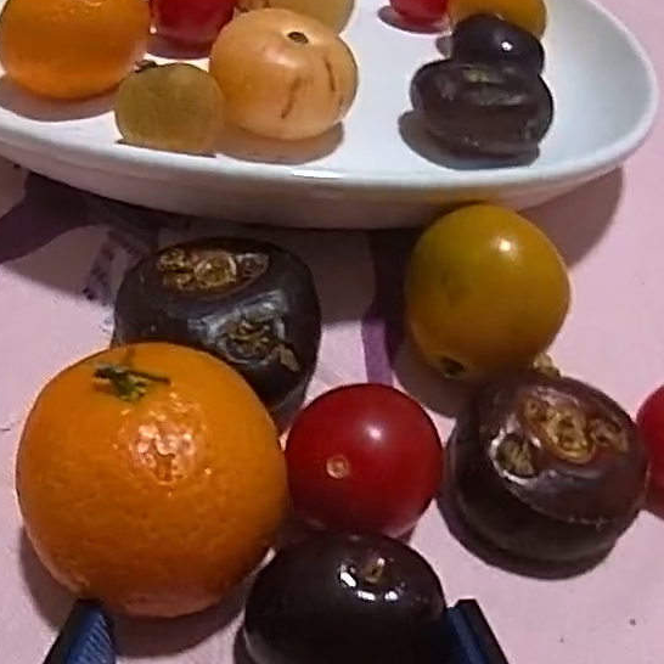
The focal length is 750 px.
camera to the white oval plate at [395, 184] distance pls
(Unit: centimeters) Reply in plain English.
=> In camera coordinates, the white oval plate at [395, 184] has a depth of 14.7 cm.
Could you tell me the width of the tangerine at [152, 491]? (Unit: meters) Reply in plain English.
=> To grasp the tangerine at [152, 491], the gripper must open about 0.042 m.
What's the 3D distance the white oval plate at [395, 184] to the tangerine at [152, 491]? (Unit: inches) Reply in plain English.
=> The straight-line distance between the white oval plate at [395, 184] and the tangerine at [152, 491] is 3.3 in.
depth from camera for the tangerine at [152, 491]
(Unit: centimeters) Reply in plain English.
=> The z-distance from the camera to the tangerine at [152, 491] is 10.5 cm.
